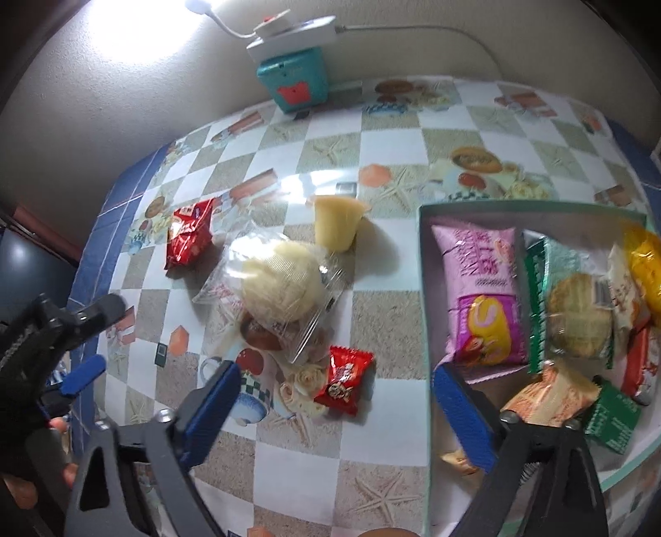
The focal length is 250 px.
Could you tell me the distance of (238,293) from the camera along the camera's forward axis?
0.531 feet

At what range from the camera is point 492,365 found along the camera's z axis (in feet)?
0.391

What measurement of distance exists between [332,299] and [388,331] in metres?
0.046

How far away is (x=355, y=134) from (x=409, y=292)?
0.189 meters

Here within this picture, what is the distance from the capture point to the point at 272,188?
24.3 centimetres

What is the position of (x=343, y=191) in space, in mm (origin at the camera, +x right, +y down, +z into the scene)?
(7, -90, 217)

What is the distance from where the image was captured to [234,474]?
0.159 m

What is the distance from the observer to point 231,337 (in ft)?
0.655

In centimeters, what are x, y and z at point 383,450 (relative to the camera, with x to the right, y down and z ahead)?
(3.2, 10.6, 14.4)

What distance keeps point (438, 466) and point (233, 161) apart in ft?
1.257

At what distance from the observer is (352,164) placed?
227 millimetres

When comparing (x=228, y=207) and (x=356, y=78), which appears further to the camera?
(x=356, y=78)

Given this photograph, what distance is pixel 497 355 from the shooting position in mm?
115

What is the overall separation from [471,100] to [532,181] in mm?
149

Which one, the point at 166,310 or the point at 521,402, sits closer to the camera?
the point at 521,402

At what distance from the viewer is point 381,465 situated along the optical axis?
5.52 inches

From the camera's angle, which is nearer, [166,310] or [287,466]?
[287,466]

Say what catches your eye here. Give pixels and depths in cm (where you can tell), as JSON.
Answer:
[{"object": "bun", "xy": [281, 284], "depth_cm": 16.1}, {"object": "green cookie pack", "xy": [574, 318]}, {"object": "power strip", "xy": [297, 39]}, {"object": "red bag", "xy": [190, 235], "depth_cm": 20.2}, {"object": "jelly cup", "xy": [337, 222], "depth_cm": 17.5}, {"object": "green-rimmed box", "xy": [529, 205], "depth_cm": 14.3}]
